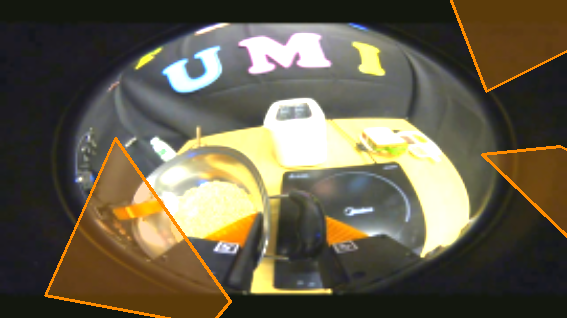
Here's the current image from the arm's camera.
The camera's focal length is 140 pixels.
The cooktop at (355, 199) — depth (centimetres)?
20.0 centimetres.

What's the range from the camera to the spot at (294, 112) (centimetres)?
27.9 centimetres.

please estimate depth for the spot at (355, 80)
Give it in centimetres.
40.9 centimetres.

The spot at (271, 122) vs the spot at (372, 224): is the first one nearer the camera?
No.

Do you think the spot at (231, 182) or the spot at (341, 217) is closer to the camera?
The spot at (341, 217).

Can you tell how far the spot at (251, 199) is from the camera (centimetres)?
19.3 centimetres.

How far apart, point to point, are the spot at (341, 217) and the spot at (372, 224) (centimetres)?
5.8 centimetres.

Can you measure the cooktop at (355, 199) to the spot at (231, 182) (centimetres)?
21.4 centimetres.

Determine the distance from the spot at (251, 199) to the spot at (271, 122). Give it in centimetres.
17.9 centimetres.

